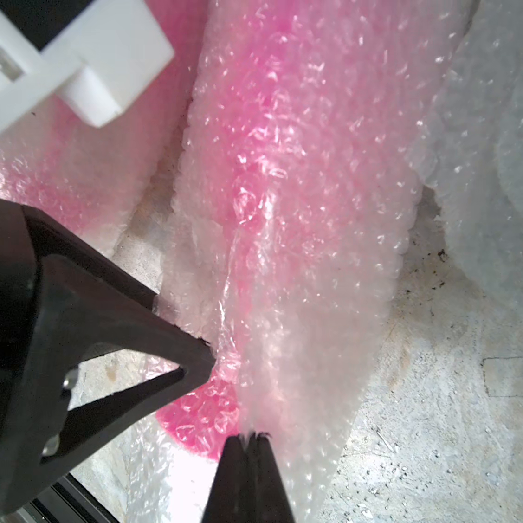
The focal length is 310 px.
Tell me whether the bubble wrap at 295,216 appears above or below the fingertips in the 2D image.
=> above
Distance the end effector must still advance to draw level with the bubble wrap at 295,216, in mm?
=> approx. 49 millimeters
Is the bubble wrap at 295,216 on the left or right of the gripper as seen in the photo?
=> right
